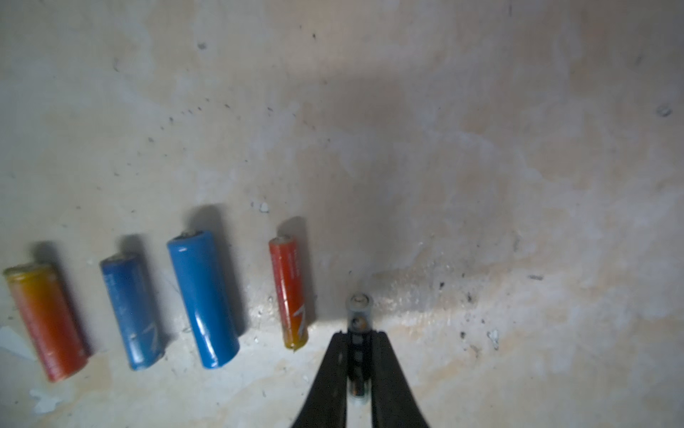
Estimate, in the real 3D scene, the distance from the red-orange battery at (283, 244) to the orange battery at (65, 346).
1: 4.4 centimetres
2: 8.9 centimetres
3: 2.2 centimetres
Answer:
2
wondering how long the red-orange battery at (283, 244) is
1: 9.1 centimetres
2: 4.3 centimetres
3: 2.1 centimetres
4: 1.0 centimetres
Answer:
2
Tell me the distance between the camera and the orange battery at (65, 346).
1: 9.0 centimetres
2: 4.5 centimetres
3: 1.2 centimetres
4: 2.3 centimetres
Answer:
1
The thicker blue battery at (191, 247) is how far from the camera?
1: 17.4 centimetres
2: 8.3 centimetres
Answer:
2
